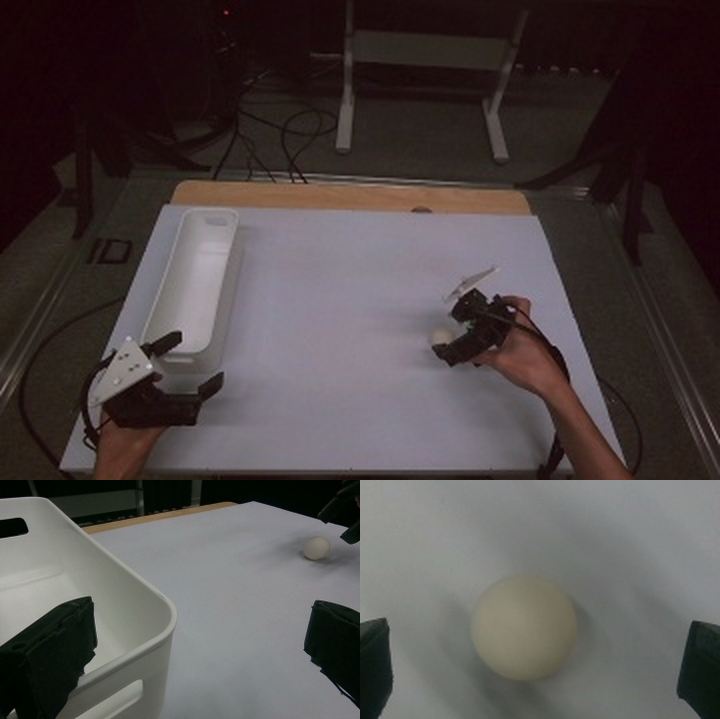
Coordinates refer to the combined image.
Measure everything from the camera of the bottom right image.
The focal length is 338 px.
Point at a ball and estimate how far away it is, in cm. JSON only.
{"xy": [525, 628], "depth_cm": 11.7}
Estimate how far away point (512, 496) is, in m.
0.160
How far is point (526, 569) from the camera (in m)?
0.156
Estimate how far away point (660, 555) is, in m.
0.159
